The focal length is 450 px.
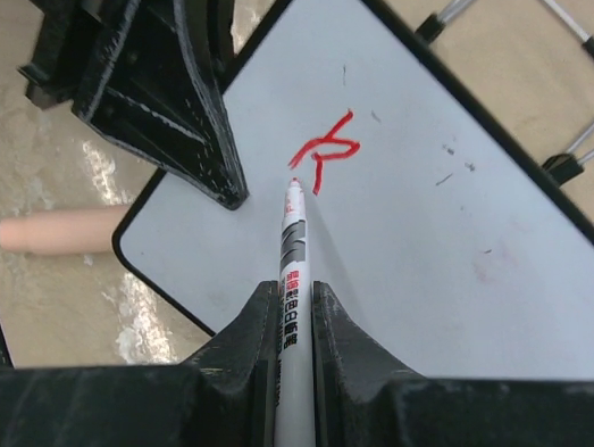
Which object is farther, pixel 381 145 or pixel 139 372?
pixel 381 145

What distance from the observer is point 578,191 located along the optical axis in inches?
14.47

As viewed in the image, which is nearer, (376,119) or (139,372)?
(139,372)

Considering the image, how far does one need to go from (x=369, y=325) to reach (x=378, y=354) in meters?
0.14

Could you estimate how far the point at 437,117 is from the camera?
17.1 cm

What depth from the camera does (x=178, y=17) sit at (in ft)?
0.57

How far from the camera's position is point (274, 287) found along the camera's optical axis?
0.14 m

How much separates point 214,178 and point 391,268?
93 mm

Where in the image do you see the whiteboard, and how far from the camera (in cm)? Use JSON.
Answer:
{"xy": [462, 231], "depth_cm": 18.6}

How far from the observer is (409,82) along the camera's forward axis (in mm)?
169

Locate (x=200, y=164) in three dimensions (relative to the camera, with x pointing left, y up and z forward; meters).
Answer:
(0.045, 0.028, 0.211)

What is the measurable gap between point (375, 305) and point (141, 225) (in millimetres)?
134

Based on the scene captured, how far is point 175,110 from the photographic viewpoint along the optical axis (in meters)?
0.20

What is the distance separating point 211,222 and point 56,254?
0.15 m

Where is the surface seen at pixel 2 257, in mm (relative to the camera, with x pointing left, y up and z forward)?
(212, -25, 319)

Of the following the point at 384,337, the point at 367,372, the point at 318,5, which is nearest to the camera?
the point at 367,372

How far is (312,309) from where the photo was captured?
0.12 m

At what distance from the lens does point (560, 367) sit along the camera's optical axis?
196 millimetres
